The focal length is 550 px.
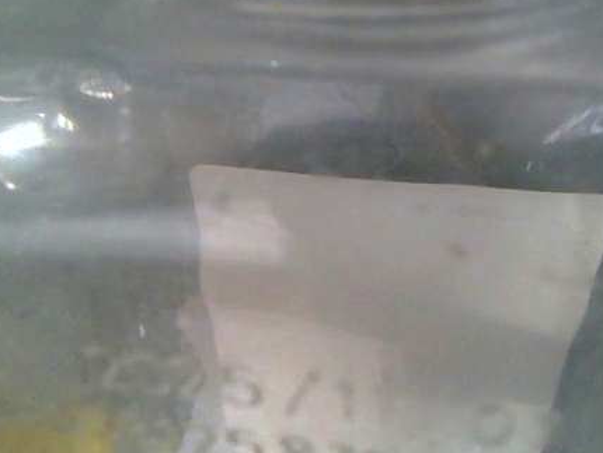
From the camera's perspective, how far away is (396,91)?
7.8 cm

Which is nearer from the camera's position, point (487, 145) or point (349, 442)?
point (487, 145)

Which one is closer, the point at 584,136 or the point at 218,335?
the point at 584,136

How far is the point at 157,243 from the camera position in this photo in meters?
0.097

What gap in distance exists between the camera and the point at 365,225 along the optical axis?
0.087 meters

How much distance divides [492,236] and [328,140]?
29 millimetres

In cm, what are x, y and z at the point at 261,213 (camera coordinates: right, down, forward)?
(-0.6, -0.2, 9.1)

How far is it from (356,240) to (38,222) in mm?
58

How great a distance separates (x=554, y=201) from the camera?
0.080m

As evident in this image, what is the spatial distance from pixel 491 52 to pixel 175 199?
55mm

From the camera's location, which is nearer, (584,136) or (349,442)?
(584,136)

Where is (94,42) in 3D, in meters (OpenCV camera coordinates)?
(-0.032, -0.029, 0.086)

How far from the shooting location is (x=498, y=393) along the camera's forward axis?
0.091 meters

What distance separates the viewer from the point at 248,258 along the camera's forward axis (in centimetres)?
9.3

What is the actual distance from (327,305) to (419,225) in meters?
0.021

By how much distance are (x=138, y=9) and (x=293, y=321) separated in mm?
55

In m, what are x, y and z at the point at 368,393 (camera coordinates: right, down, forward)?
(0.012, 0.029, 0.096)

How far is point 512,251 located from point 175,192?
5.5 cm

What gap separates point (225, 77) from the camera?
0.084m

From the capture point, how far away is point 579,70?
0.233ft

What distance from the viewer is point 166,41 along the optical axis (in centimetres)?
8.3
